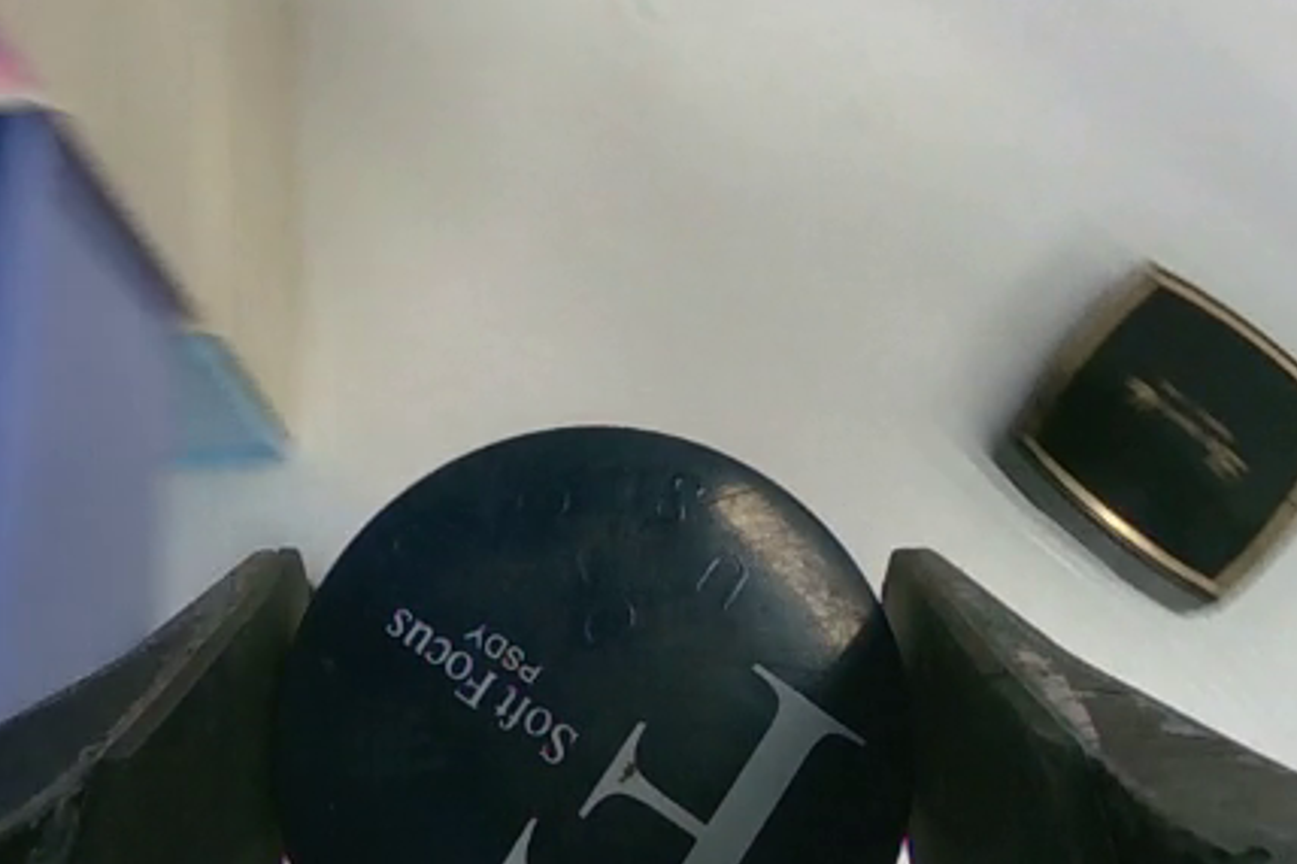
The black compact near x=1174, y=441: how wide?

6.6 cm

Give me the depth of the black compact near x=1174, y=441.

30.9 cm

